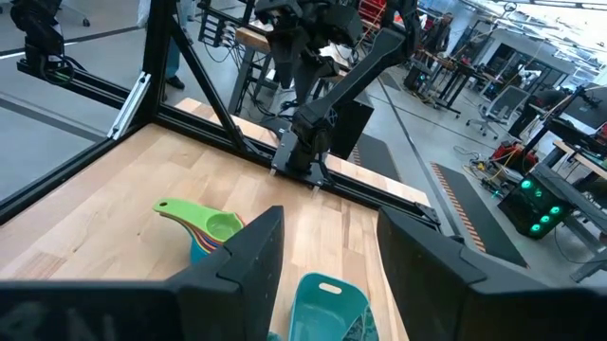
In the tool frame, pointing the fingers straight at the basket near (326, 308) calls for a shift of 22 millimeters right and 290 millimeters down.
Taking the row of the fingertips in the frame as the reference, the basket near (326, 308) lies below it.
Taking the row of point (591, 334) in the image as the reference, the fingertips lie above it.
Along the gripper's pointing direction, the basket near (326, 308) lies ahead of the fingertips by 246 millimeters.
